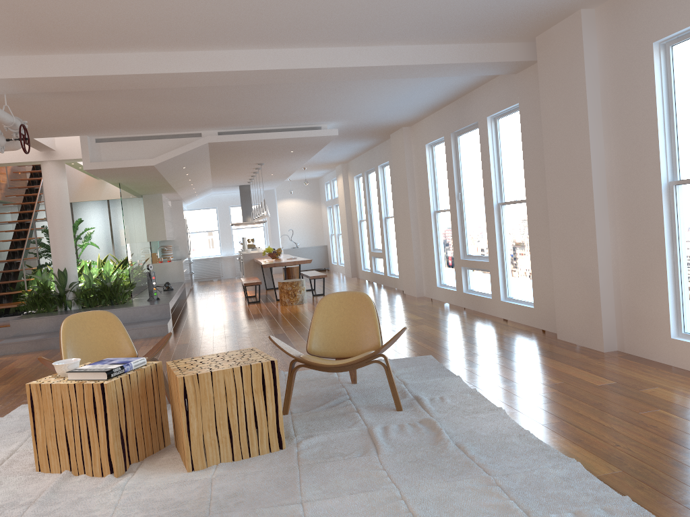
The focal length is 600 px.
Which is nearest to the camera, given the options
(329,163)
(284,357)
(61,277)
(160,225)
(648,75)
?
(648,75)

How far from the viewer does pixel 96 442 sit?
3205mm

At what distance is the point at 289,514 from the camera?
2591mm

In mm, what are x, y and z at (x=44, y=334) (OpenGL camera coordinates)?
(-4004, -1020, -7970)

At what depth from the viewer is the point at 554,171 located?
5.39 meters

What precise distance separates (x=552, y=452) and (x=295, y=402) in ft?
6.15

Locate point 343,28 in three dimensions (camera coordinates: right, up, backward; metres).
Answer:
(-0.01, 1.83, -4.75)

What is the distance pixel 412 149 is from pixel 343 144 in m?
1.73

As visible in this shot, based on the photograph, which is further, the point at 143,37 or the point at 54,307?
the point at 54,307

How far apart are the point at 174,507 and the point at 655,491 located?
83.4 inches

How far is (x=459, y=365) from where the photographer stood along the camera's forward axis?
16.3ft

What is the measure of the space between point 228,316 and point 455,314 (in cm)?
364

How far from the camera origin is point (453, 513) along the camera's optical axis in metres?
2.47

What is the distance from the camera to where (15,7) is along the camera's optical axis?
12.4 feet

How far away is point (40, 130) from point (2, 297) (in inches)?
136

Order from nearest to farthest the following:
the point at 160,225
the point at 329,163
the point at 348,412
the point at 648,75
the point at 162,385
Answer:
the point at 162,385
the point at 348,412
the point at 648,75
the point at 160,225
the point at 329,163

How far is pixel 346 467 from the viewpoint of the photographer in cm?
305

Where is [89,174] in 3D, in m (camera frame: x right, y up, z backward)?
(-5.04, 1.66, -11.82)

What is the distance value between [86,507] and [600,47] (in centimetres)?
479

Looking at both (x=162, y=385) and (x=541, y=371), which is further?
(x=541, y=371)

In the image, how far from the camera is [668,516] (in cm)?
231

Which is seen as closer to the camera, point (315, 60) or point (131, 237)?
point (315, 60)

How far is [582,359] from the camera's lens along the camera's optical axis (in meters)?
4.79
